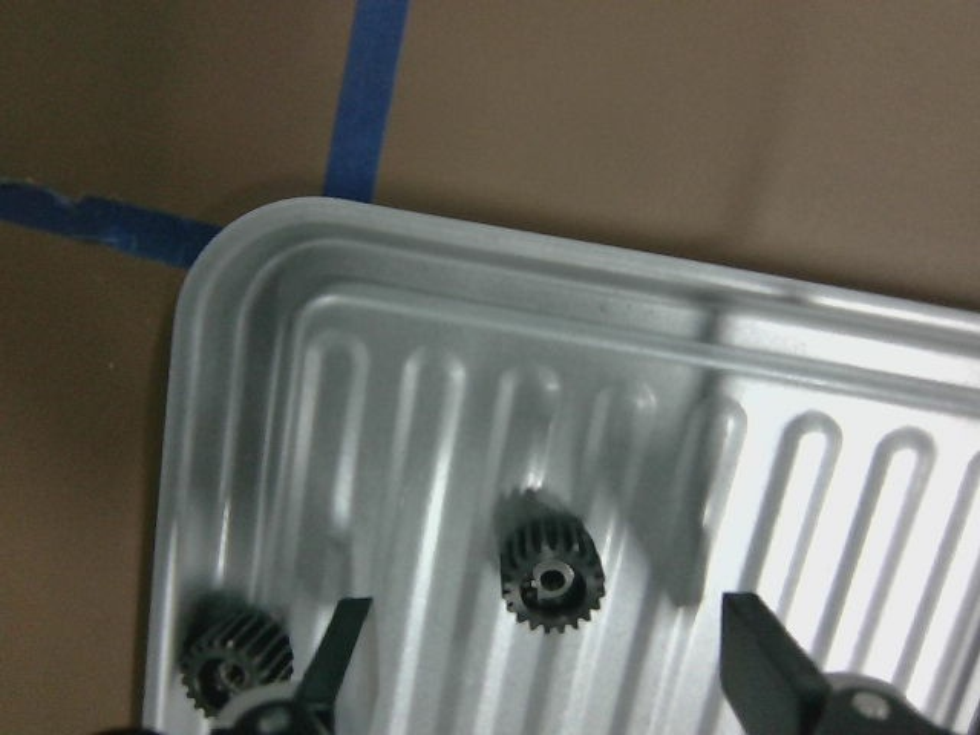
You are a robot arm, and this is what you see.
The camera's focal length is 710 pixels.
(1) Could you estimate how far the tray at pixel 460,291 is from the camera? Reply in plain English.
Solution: Depth: 15 cm.
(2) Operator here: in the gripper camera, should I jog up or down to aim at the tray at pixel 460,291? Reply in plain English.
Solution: Up, in the camera frame.
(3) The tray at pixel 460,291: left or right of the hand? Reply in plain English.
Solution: Left, that's it.
